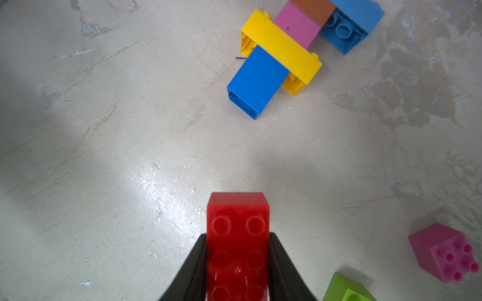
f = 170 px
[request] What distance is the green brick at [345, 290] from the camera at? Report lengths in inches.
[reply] 5.7 inches
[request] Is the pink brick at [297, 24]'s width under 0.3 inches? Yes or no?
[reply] no
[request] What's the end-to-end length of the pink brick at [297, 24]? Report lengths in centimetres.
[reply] 3.1 centimetres
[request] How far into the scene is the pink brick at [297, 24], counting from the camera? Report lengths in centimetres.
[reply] 12.7 centimetres
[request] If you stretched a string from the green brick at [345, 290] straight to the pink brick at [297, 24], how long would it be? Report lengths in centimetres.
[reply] 20.7 centimetres
